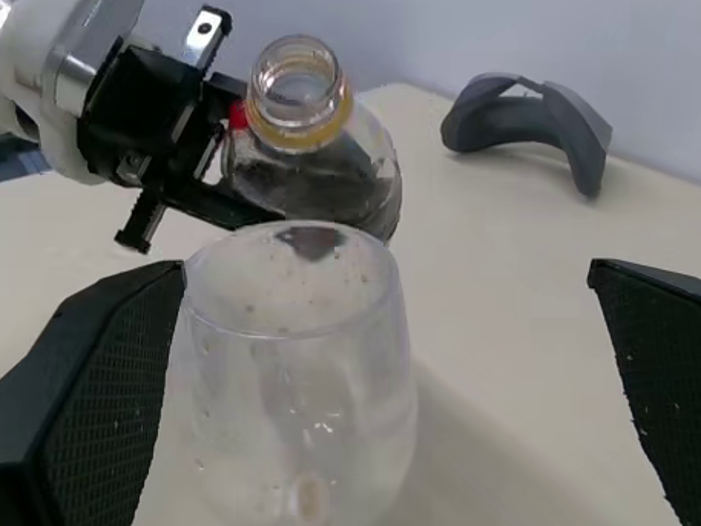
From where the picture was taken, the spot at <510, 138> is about 0.638 m away.
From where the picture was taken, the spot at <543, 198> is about 0.585 m away.
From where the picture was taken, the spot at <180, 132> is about 0.207 m away.
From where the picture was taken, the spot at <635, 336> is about 0.092 m away.
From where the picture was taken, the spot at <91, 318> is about 0.072 m away.
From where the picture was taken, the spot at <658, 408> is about 0.087 m away.
